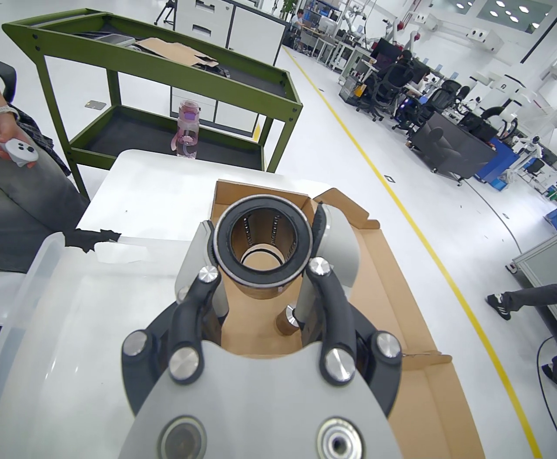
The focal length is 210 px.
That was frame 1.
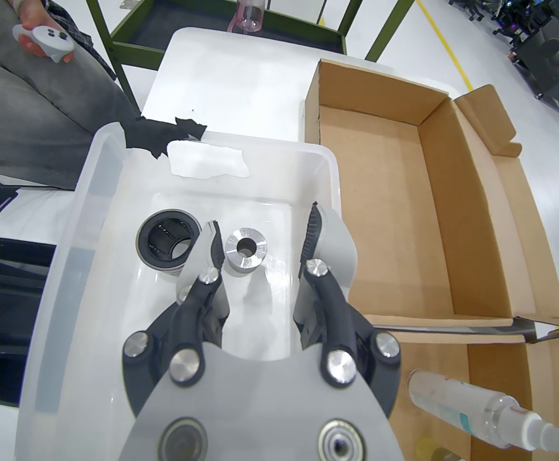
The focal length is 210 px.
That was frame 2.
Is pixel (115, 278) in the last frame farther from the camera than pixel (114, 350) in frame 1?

No

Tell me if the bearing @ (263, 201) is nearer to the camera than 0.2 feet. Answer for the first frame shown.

No

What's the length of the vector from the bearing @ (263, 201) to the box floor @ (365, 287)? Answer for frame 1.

1.4 feet

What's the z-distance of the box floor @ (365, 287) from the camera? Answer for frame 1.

1.5 feet

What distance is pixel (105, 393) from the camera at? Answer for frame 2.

0.6 feet

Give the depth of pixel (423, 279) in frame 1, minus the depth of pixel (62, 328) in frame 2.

4.2 feet

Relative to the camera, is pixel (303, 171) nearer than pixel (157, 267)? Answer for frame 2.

No

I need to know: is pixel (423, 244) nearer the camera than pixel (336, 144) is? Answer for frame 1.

Yes

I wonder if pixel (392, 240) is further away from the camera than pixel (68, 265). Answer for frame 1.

Yes

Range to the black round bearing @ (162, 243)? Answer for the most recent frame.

0.7 feet

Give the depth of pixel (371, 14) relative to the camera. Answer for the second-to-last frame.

15.3 feet

